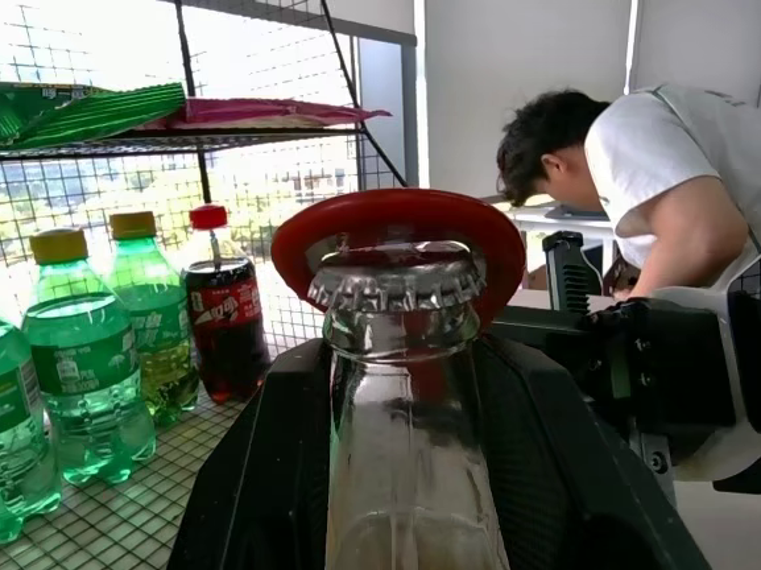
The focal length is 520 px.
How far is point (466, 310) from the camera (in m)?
0.085
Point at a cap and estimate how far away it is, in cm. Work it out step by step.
Location: (58, 244)
Edge pixels: (55, 228), (62, 262)
Size in pixels = √((62 − 55)² + (262 − 228)²) = 35 px
Actual size ≈ 2.0 cm
Depth = focal length × actual size / size in pixels = 520 × 2.0 / 35 = 29.7 cm
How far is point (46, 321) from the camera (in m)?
0.299
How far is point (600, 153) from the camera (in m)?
0.892
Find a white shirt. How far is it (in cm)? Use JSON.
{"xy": [662, 137], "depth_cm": 84.4}
